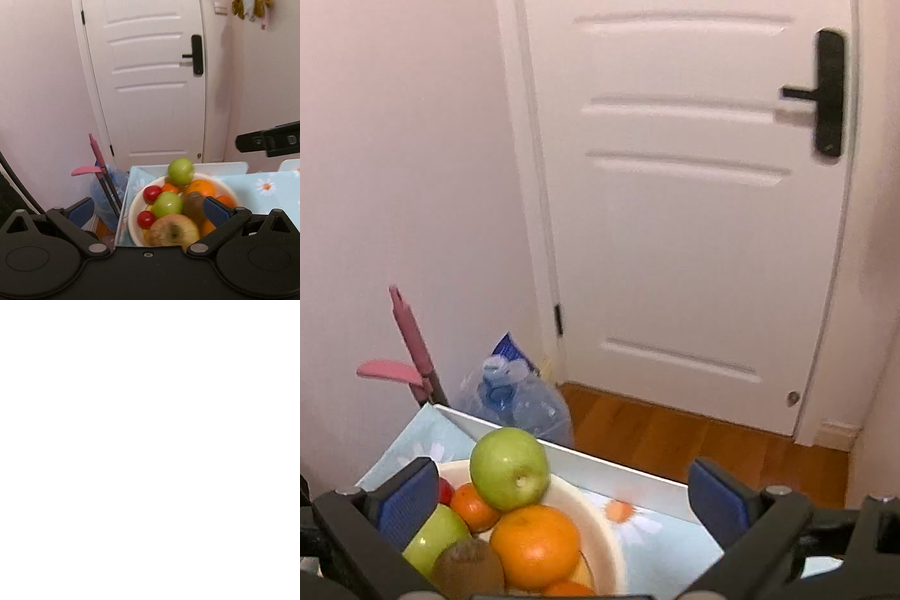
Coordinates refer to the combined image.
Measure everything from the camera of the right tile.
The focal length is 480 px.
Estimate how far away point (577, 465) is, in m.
0.345
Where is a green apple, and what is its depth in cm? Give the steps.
Location: (510, 467)
Edge pixels: (497, 430), (521, 507)
Apparent span = sqrt((521 - 497)**2 + (507 - 430)**2) = 81 px
Actual span ~ 5.3 cm
Depth = focal length * actual span / apparent span = 480 * 5.3 / 81 = 31.4 cm
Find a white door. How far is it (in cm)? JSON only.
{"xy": [682, 214], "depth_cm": 110.3}
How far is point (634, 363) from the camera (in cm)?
145.7
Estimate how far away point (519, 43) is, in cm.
100.9
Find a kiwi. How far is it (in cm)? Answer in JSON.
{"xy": [468, 569], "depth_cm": 23.5}
